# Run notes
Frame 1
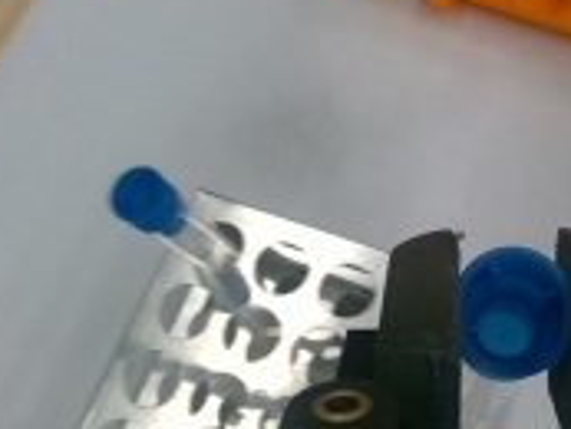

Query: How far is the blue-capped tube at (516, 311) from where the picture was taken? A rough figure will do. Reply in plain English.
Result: From where the picture was taken, the blue-capped tube at (516, 311) is about 9 centimetres away.
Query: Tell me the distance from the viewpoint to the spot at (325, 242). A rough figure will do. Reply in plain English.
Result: The spot at (325, 242) sits 24 centimetres from the camera.
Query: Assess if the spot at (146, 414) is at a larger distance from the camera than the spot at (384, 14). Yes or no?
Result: No.
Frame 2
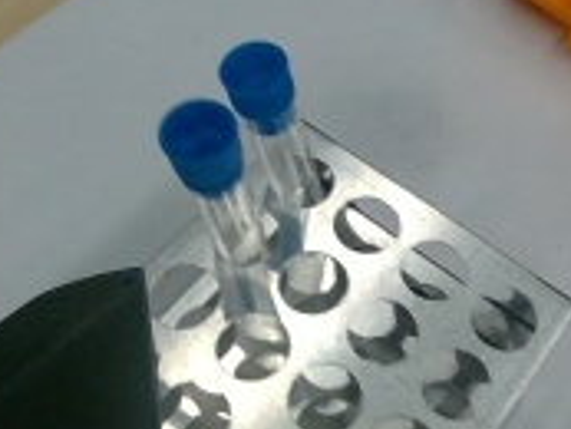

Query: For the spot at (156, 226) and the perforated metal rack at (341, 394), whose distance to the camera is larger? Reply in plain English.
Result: From the camera's viewpoint, the farther of the spot at (156, 226) and the perforated metal rack at (341, 394) is the spot at (156, 226).
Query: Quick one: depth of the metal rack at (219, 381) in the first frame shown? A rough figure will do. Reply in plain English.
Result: From the lens, the metal rack at (219, 381) in the first frame shown is about 23 centimetres away.
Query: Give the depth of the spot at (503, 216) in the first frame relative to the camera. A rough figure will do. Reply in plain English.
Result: The depth at the spot at (503, 216) in the first frame is 31 centimetres.
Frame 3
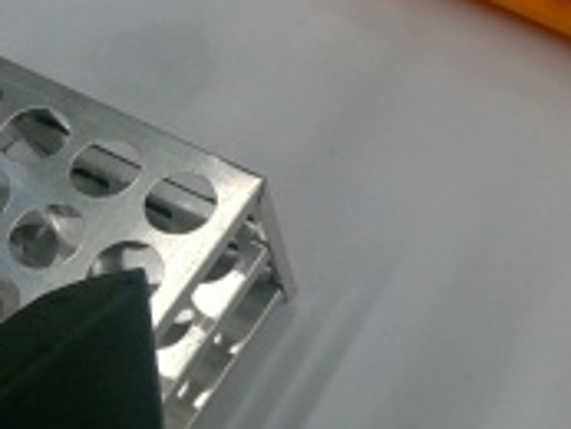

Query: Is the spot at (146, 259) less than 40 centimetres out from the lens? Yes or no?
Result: Yes.
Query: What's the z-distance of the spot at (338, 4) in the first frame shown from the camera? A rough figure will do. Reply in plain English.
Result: The spot at (338, 4) in the first frame shown is at a depth of 37 centimetres.
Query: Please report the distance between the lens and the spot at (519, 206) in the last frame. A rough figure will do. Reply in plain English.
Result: The spot at (519, 206) in the last frame has a depth from the camera of 27 centimetres.
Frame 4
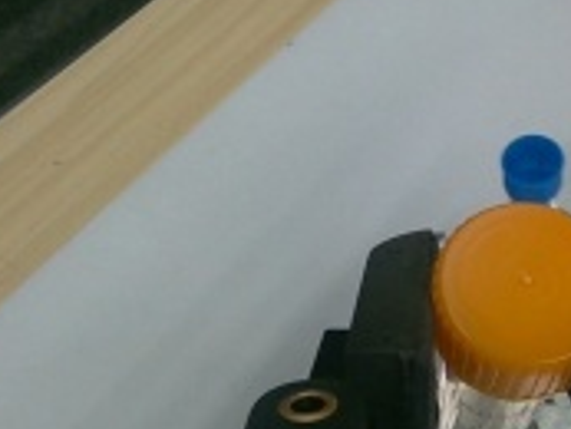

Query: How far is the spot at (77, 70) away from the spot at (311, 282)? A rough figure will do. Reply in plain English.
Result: From the spot at (77, 70) to the spot at (311, 282) it is 19 centimetres.
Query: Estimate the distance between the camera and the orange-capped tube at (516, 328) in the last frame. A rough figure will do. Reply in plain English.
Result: The range from the camera to the orange-capped tube at (516, 328) in the last frame is 8 centimetres.
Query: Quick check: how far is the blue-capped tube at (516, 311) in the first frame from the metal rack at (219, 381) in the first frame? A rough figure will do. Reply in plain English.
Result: The 3D distance between the blue-capped tube at (516, 311) in the first frame and the metal rack at (219, 381) in the first frame comes to 15 centimetres.
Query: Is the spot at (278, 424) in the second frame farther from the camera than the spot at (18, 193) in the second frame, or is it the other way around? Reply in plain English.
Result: As for the spot at (278, 424) in the second frame and the spot at (18, 193) in the second frame, the farther away is the spot at (18, 193) in the second frame.
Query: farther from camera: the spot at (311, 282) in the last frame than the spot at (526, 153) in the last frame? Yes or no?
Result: Yes.
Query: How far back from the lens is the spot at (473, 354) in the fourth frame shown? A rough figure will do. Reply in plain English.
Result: The range from the camera to the spot at (473, 354) in the fourth frame shown is 9 centimetres.
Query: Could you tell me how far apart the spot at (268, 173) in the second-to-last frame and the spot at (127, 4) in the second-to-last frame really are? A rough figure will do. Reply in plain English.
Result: The segment joining the spot at (268, 173) in the second-to-last frame and the spot at (127, 4) in the second-to-last frame has a length of 11 centimetres.
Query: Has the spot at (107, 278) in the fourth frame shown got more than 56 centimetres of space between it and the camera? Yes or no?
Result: No.
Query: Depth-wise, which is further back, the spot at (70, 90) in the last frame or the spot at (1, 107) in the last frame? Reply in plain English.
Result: For the spot at (70, 90) in the last frame versus the spot at (1, 107) in the last frame, the deeper object is the spot at (1, 107) in the last frame.
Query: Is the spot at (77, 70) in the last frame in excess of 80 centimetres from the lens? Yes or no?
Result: No.
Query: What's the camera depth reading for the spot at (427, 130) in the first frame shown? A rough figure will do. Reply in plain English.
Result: The estimated depth of the spot at (427, 130) in the first frame shown from the camera is 33 centimetres.
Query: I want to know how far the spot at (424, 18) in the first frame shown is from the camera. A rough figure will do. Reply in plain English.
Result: Looking through the camera, the spot at (424, 18) in the first frame shown is about 36 centimetres away.
